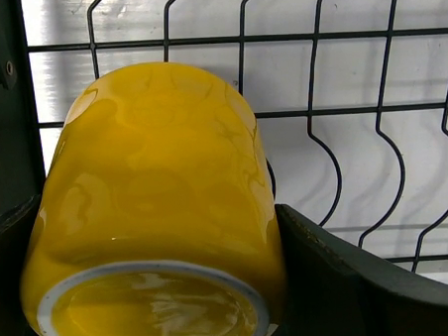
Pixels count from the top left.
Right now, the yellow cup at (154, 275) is 0.060 metres from the gripper tips.
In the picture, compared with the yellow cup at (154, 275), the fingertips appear higher.
